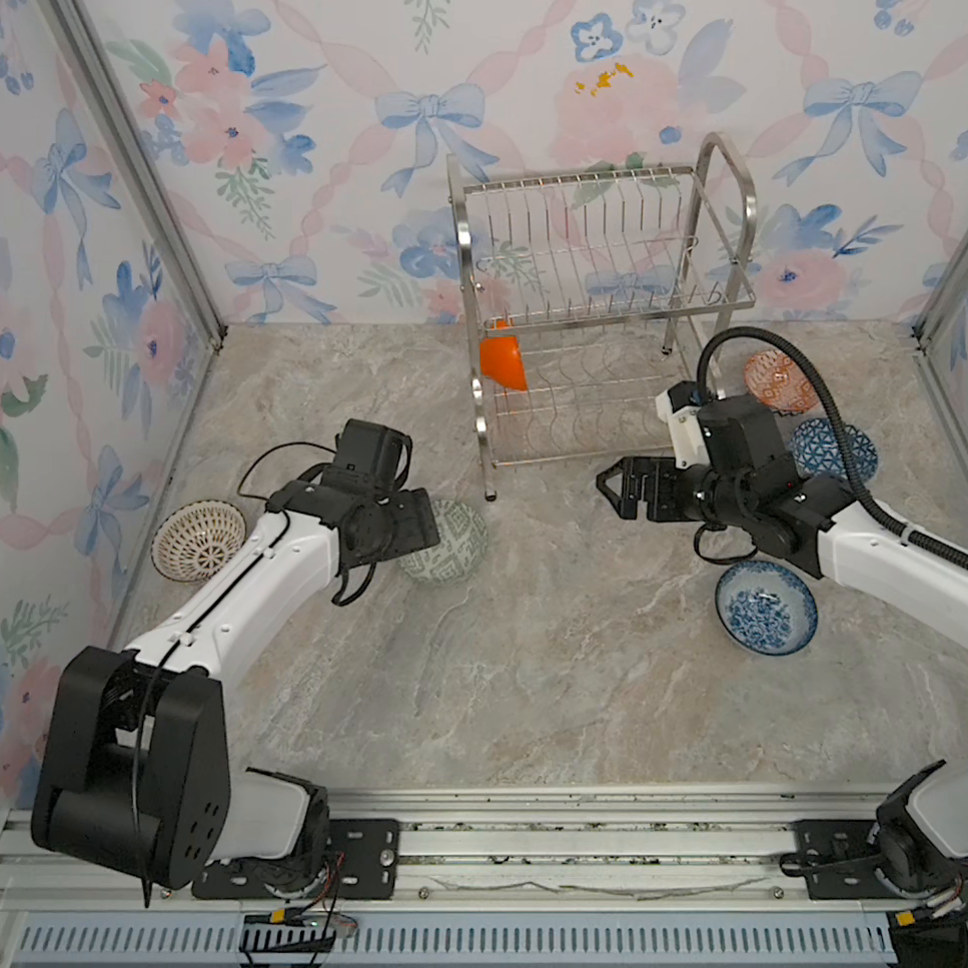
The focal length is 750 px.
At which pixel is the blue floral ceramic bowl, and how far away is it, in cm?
(764, 607), 91.5 cm
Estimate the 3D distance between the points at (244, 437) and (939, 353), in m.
1.116
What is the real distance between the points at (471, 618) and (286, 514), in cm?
38.8
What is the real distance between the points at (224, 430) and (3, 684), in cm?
42.9
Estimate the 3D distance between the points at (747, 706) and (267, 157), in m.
0.932
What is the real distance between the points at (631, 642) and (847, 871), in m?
0.308
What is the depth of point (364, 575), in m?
0.958
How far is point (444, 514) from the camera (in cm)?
97.0
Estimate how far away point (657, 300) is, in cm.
122.4
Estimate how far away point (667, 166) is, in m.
1.018
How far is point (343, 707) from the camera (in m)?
0.857
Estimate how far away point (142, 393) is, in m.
1.063
